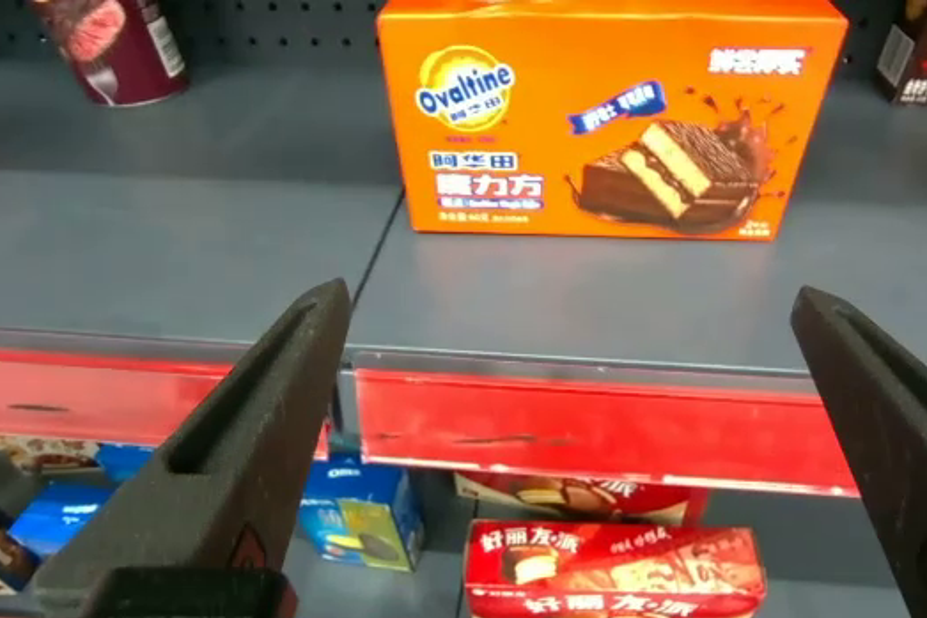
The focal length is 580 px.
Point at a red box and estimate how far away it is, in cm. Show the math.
Location: (608, 567)
Edge pixels: (463, 571), (764, 574)
Apparent size = √((764 − 463)² + (574 − 571)²) = 301 px
Real size ≈ 22.7 cm
Distance from the camera = focal length × real size ÷ apparent size = 580 × 22.7 ÷ 301 = 43.7 cm
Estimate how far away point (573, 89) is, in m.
0.212
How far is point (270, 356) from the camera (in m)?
0.096
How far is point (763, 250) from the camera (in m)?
0.258
